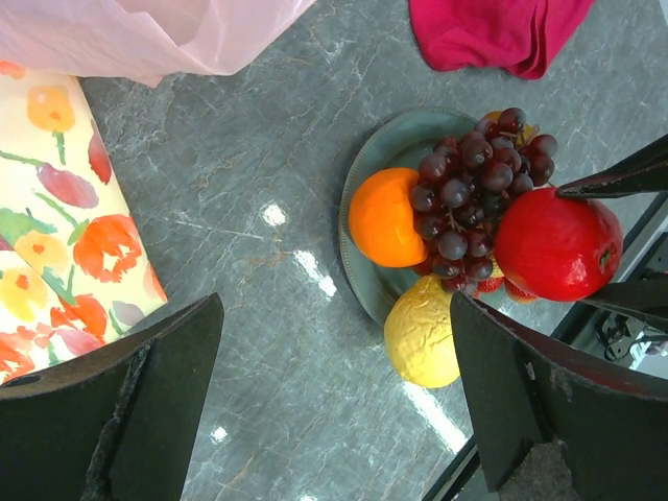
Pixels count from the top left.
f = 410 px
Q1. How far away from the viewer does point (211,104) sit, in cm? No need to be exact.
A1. 31 centimetres

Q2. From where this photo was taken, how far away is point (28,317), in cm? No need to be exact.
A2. 25 centimetres

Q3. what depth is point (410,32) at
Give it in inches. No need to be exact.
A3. 15 inches

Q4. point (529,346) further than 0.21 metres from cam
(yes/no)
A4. no

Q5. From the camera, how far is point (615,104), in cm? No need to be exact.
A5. 52 centimetres

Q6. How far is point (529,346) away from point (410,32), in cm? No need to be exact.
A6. 37 centimetres

